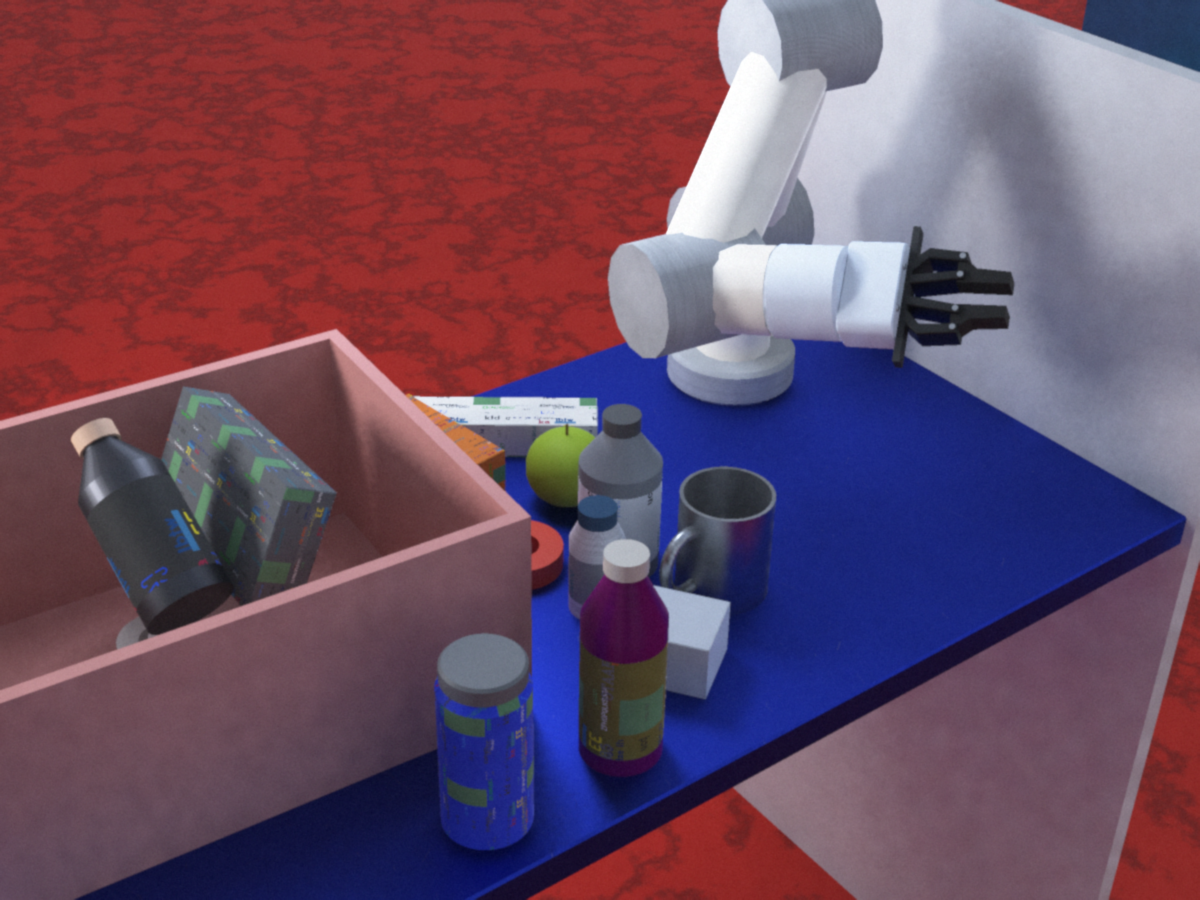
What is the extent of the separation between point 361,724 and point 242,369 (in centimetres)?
31.5

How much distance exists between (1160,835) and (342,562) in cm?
126.9

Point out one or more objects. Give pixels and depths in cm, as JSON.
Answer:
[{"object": "mug", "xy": [719, 543], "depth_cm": 124.9}]

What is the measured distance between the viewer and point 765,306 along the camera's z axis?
125.2cm

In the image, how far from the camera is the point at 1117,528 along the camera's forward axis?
54.83 inches

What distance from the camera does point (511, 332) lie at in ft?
10.429

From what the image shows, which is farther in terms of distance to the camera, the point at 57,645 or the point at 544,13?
the point at 544,13

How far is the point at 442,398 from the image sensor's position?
58.37 inches

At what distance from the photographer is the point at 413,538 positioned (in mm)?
1266

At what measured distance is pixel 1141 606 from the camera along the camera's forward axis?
58.39 inches

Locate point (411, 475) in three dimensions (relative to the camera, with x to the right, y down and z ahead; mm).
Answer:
(-140, 19, 1232)

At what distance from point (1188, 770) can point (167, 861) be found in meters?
1.568

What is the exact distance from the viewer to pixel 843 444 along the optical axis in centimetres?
149.5

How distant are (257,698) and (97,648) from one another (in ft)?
0.822

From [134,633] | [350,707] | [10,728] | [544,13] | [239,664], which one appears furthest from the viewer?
[544,13]

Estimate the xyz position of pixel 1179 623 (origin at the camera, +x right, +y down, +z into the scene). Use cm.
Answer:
(51.6, 15.4, 147.3)

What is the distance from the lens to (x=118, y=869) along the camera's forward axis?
1.046 m

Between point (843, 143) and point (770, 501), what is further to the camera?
point (843, 143)
